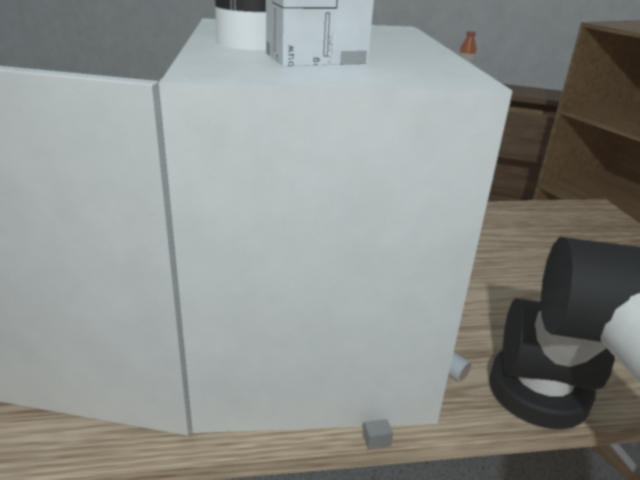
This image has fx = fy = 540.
Is the spot at pixel [49, 47] at a shallower depth than the block at [377, 434]? Return JSON.
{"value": false}
How far from the camera would you say the spot at pixel [389, 28] is? Give it in centimetres. Return JSON.
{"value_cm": 80.9}
The spot at pixel [48, 330] — depth? Give it in centimetres. Return JSON.
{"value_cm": 63.2}
The spot at pixel [472, 312] or the spot at pixel [525, 339], farther from camera? Return JSON.
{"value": "spot at pixel [472, 312]"}
